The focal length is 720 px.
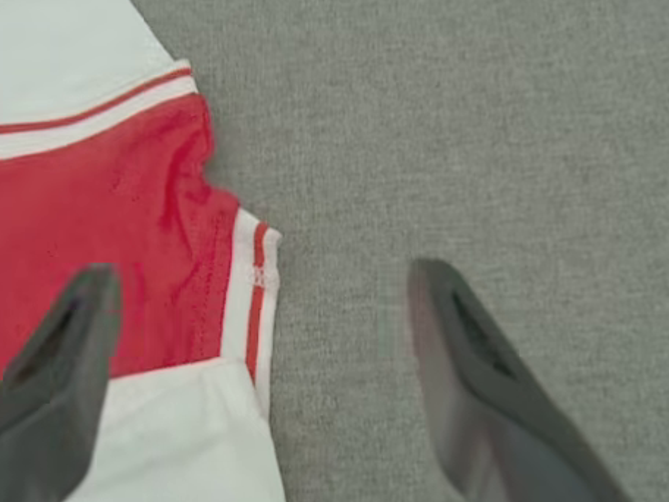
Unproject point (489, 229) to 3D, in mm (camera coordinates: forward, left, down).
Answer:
(233, -47, -7)

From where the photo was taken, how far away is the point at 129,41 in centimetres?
25.8

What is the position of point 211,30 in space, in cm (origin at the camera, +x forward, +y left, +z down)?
(26.4, 4.5, -8.2)

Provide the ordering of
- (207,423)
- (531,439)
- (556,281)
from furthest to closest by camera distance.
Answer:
1. (556,281)
2. (207,423)
3. (531,439)

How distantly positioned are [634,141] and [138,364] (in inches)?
6.75

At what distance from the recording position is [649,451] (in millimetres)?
210

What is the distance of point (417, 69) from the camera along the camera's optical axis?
0.255 metres

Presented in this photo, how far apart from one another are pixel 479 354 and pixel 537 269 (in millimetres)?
145

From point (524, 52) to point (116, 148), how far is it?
0.144 m

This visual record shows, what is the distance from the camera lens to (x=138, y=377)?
0.205 m

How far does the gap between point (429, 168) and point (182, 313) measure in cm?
9.2

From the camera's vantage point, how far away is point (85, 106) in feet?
0.807

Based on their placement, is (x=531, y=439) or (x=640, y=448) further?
(x=640, y=448)

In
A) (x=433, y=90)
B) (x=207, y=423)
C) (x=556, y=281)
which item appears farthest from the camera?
(x=433, y=90)

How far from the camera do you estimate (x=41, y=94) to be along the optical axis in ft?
0.820

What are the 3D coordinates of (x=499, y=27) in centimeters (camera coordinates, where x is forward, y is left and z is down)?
(26.2, -5.7, -7.9)

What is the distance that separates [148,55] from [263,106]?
0.047 metres

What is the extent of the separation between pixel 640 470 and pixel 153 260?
0.489ft

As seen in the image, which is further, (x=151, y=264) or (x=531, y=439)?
(x=151, y=264)

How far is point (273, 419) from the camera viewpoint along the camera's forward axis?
21.1 centimetres

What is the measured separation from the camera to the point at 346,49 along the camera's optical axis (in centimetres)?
25.9

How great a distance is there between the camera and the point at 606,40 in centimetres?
26.1
